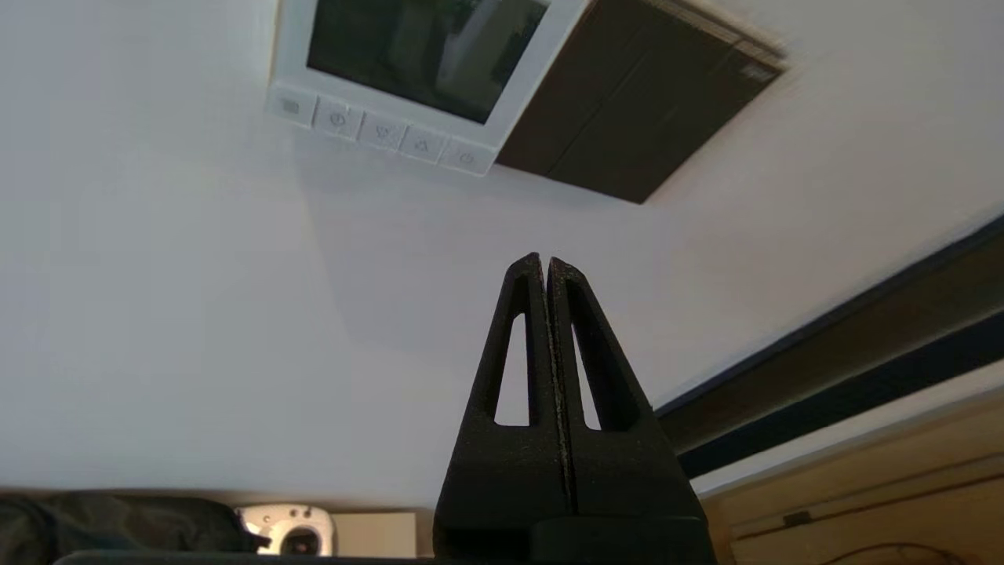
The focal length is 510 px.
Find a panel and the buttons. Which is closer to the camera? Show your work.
Panel: at (298, 47), depth ≈ 16.1 cm
Buttons: at (380, 131), depth ≈ 19.0 cm
Depths: 16.1 < 19.0
Answer: panel
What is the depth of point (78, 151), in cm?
20.4
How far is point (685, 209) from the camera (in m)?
0.27
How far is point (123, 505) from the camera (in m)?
0.55
